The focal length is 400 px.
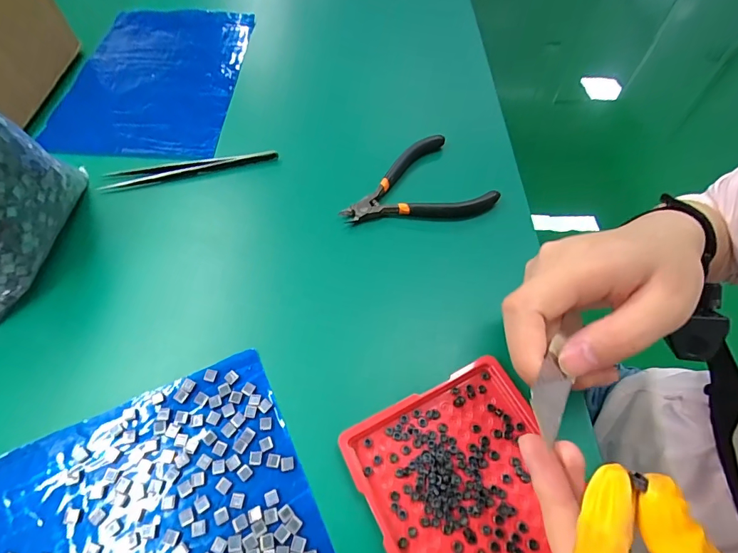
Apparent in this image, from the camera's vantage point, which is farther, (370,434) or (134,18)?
(134,18)

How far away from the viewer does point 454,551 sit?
0.612ft

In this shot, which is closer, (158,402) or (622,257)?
(622,257)

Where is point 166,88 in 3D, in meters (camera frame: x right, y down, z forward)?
(-0.190, -0.176, 0.373)

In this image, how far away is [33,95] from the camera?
1.099 ft

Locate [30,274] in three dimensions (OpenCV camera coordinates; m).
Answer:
(-0.208, -0.001, 0.243)

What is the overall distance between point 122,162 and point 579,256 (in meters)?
0.33

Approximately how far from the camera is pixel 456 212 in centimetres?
29.4

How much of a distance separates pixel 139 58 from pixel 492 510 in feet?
1.60

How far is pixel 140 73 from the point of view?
1.268 feet

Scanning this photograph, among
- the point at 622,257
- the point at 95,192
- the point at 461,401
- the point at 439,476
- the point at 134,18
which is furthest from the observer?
the point at 134,18

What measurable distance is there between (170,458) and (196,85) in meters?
0.33

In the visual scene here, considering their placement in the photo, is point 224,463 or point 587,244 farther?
point 224,463

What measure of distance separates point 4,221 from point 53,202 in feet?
0.12

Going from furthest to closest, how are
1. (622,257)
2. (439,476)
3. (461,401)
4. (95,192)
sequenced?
1. (95,192)
2. (461,401)
3. (439,476)
4. (622,257)

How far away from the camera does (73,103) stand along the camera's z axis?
1.163 feet

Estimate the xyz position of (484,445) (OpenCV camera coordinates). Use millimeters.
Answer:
(61, 90, 212)

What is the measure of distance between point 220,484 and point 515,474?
15.0 cm

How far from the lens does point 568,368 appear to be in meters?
0.17

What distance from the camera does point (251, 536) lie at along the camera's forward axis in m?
0.19

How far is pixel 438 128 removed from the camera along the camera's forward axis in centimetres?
58.9

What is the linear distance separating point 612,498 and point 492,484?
0.281 feet

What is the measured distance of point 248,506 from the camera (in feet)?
0.64
